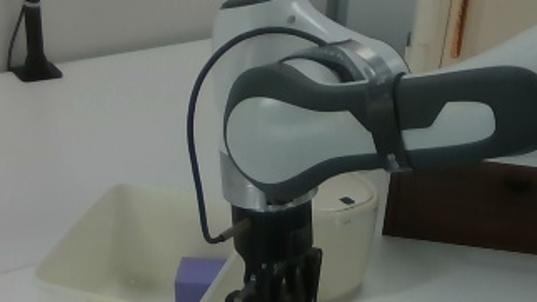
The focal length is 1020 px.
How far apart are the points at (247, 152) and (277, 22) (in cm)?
13.7
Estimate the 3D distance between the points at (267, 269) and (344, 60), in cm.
22.9
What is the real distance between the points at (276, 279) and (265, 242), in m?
0.048
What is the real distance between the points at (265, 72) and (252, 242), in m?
0.212
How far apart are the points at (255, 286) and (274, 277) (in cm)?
2.3
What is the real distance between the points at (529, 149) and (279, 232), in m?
0.296
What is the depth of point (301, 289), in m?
0.983
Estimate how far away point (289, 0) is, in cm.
82.7
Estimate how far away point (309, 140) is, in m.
0.728
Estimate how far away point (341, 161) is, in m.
0.728
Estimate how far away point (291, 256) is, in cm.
92.4
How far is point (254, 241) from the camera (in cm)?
91.7
